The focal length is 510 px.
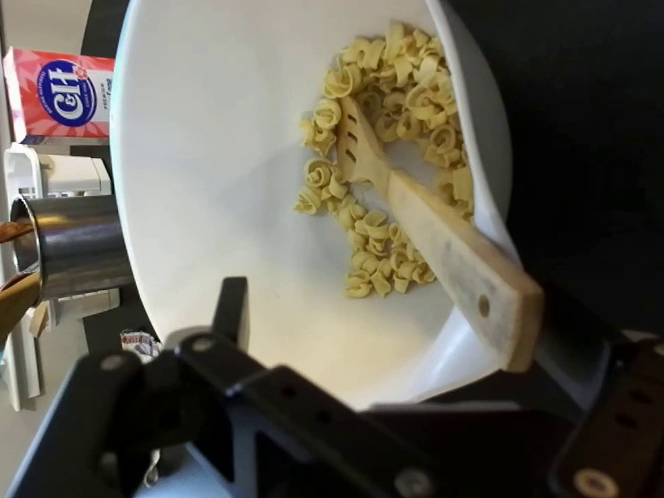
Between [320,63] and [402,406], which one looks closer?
[402,406]

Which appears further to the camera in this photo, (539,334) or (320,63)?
(320,63)

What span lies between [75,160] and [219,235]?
1.632 ft

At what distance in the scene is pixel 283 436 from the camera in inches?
3.28

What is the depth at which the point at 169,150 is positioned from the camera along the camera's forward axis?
374 mm

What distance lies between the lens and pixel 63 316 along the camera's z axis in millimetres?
758

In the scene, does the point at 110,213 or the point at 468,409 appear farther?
the point at 110,213

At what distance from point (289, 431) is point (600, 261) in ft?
0.816

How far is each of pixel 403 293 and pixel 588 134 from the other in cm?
15.2

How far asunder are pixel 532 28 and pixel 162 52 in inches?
9.17

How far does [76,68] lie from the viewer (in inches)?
22.18

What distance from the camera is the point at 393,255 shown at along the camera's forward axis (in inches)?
14.53

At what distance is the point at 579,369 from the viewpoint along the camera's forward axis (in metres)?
0.136

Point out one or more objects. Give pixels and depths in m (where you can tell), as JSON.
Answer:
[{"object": "slotted head among pasta", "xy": [427, 104], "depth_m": 0.317}, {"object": "wooden spatula", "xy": [457, 256]}]

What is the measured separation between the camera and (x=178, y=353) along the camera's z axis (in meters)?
0.111

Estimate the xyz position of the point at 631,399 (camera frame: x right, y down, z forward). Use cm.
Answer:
(5.3, 2.7, 9.4)

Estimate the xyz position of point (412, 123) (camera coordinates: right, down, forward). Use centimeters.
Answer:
(5.1, -8.1, 33.1)

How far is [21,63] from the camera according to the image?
52.5 cm
